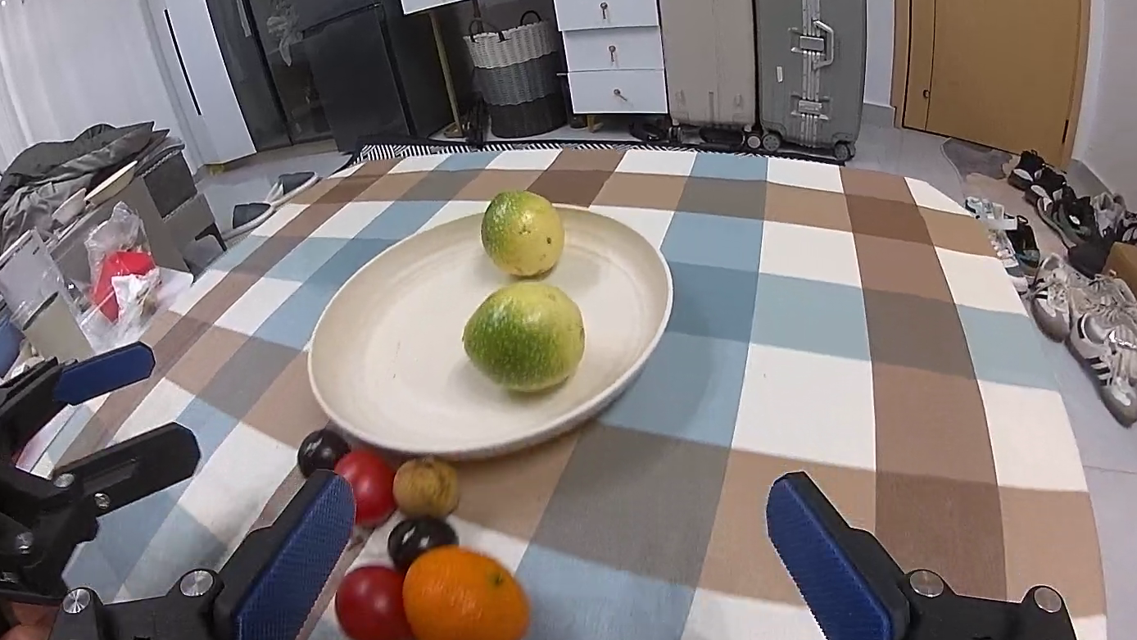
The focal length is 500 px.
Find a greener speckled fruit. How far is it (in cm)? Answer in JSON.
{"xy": [526, 338], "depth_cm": 20.4}
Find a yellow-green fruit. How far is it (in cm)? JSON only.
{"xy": [521, 227], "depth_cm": 27.7}
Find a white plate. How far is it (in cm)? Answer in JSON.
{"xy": [394, 379], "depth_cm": 25.7}
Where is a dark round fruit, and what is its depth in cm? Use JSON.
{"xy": [412, 537], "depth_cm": 16.2}
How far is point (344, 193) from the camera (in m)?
0.493
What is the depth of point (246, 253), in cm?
43.3
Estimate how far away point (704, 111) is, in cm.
148.7
